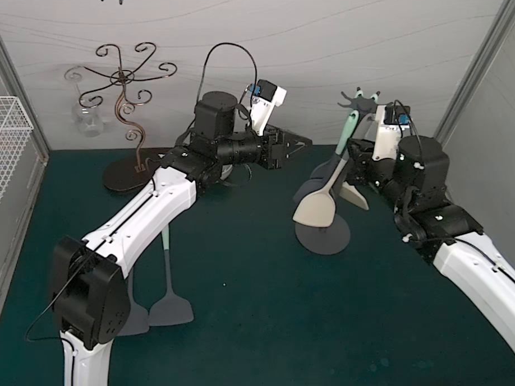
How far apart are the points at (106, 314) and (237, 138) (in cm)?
35.3
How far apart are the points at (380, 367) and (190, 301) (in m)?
0.418
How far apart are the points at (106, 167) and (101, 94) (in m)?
0.312
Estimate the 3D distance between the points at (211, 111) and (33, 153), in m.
0.826
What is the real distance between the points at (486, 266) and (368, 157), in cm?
24.4
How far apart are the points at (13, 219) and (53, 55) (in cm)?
45.0
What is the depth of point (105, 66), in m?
0.996
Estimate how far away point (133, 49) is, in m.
1.004
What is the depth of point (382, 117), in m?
0.669
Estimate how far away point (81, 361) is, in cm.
56.1
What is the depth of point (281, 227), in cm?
105.8
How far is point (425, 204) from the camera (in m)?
0.592
